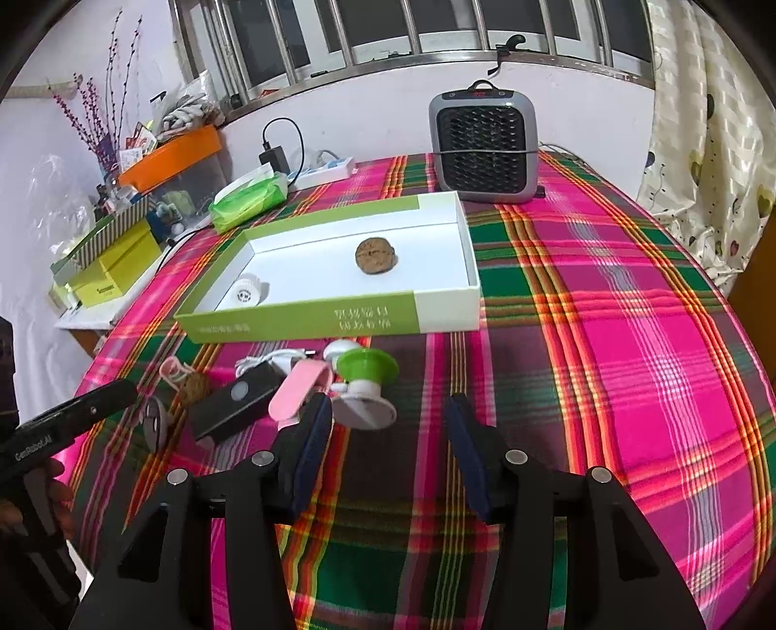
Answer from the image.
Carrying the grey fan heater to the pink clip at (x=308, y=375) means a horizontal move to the left in the frame.
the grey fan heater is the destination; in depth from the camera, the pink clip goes farther
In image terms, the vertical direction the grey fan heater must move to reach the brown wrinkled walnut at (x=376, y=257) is down.
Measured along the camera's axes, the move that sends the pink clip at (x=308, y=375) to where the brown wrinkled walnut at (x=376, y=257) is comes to 3 centimetres to the right, 8 centimetres up and 7 centimetres forward.
